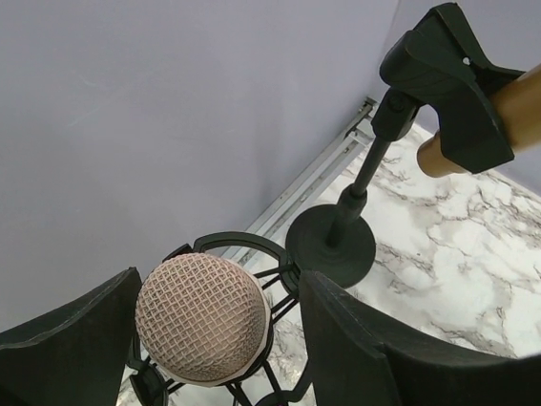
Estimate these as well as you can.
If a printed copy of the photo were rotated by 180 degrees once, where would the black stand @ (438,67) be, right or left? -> left
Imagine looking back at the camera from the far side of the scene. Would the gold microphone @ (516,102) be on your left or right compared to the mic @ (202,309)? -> left
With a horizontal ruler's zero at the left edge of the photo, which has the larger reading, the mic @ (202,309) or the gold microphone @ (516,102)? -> the gold microphone
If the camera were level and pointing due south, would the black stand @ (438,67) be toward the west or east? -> west
